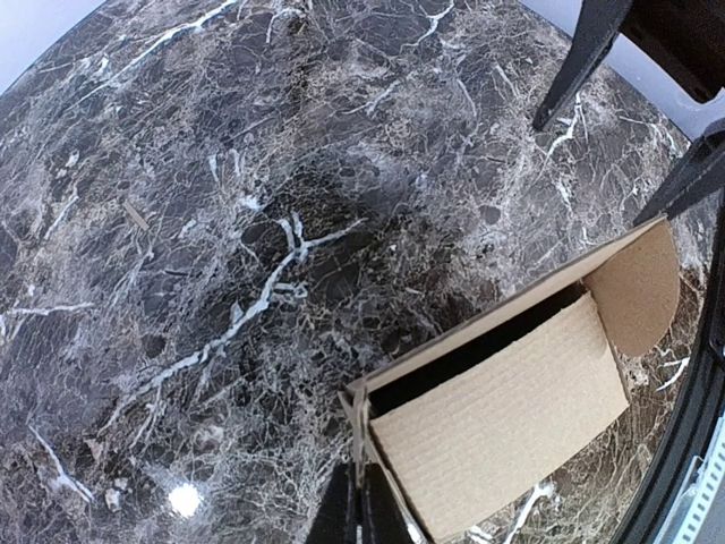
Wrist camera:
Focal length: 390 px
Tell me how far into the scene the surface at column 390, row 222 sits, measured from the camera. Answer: It's roughly 26.0 centimeters from the lens.
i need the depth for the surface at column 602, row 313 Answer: Depth: 13.7 centimeters.
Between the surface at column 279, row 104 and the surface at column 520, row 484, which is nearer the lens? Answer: The nearer one is the surface at column 520, row 484.
